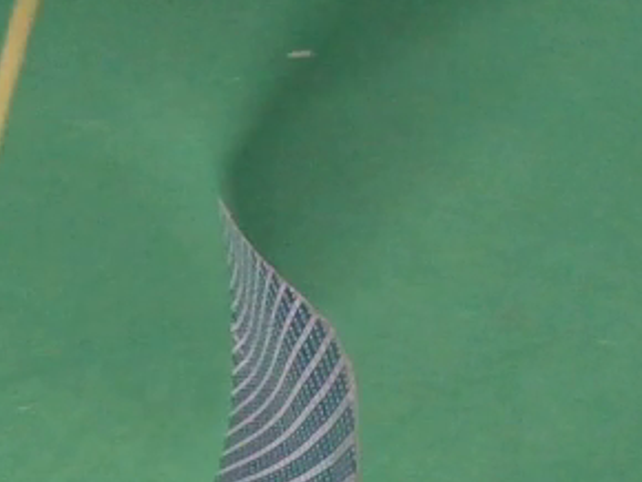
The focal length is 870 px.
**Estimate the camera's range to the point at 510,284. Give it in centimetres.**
About 16.6 cm

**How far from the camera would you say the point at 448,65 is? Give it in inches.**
About 5.9 in

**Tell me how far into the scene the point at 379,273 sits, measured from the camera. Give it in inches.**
About 6.5 in

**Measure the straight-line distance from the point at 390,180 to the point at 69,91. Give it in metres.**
About 0.059 m

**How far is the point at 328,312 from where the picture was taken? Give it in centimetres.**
About 16.9 cm

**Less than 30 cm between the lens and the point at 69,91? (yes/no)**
Yes

